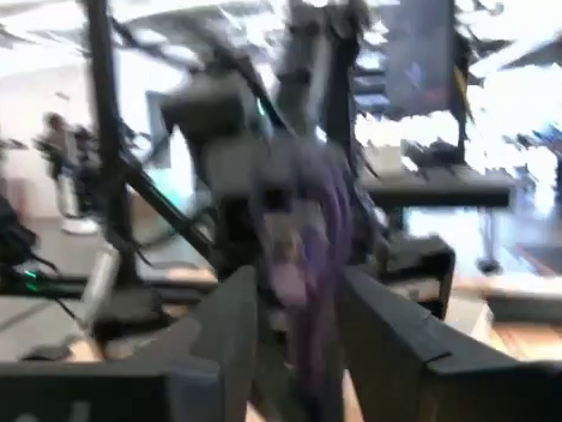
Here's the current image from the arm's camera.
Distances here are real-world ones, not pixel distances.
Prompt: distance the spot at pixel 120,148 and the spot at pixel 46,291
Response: 29.5 centimeters

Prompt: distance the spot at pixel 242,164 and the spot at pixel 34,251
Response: 66.0 centimeters

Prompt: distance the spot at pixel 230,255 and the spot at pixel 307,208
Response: 4.9 centimeters

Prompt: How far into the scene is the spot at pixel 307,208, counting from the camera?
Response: 17.8 centimeters

